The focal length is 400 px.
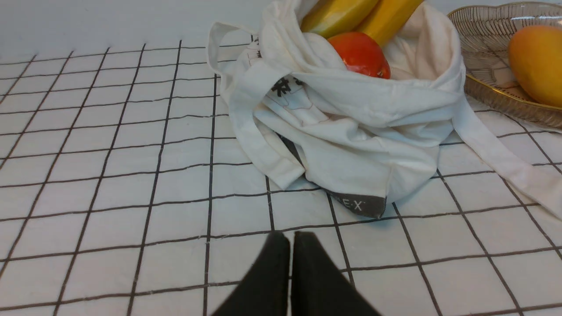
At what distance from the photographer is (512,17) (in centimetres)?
51.0

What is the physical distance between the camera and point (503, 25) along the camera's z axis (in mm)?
510

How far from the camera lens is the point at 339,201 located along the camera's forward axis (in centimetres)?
30.2

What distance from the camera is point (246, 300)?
0.079 meters

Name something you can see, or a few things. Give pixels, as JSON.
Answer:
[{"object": "bag", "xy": [351, 132]}]

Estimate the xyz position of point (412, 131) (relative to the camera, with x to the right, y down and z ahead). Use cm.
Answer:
(10.4, -2.5, 31.9)

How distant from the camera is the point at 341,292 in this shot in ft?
0.268

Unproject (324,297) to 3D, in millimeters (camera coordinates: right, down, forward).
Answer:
(8, 27, 80)

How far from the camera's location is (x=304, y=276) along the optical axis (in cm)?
9.2

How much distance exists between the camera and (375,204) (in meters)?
0.280

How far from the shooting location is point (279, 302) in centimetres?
7.9
